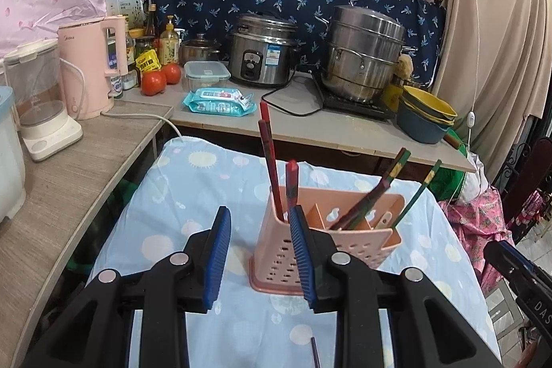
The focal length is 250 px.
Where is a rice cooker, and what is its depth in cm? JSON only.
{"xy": [263, 53], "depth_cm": 80.0}
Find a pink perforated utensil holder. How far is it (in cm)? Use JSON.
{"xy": [343, 240], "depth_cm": 23.0}
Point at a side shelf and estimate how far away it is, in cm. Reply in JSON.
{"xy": [60, 192], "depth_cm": 30.3}
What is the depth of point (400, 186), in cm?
53.1
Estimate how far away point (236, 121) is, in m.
0.651
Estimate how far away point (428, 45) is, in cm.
88.5
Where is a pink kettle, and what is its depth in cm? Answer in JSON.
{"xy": [90, 69], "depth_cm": 45.4}
